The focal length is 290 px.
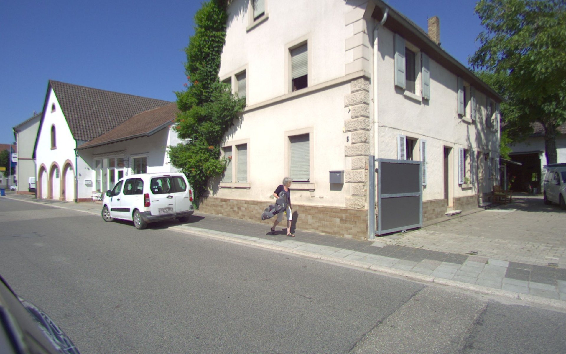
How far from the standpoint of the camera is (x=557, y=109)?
17949 mm

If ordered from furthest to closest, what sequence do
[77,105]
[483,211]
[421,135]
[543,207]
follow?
[77,105] → [543,207] → [483,211] → [421,135]

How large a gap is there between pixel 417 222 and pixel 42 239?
32.8 feet

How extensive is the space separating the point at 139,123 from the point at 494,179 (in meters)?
22.0

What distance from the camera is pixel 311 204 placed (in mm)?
8309

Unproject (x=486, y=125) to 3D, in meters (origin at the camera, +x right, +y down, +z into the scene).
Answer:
(10.30, -2.41, 14.59)

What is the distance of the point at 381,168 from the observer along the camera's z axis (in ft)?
24.6

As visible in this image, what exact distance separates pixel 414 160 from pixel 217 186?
24.9 ft

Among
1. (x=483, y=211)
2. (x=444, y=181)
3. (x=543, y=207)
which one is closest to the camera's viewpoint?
(x=444, y=181)

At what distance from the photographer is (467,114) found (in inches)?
504

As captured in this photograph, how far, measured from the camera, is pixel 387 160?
280 inches

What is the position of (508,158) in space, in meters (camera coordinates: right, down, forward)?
(14.73, -1.09, 18.85)

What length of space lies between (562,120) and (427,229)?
1598cm

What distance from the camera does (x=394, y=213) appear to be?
7.43 meters

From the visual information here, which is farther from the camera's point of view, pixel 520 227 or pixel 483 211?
pixel 483 211

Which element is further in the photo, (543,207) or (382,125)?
(543,207)

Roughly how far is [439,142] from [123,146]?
18.2 meters

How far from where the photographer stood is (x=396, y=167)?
24.4ft

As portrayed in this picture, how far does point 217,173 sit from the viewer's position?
1194 cm

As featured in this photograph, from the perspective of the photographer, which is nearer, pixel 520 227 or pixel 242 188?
pixel 520 227

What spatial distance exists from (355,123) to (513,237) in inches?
177

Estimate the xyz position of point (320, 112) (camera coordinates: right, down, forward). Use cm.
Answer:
(114, -169, 806)

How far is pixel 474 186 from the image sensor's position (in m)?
13.0
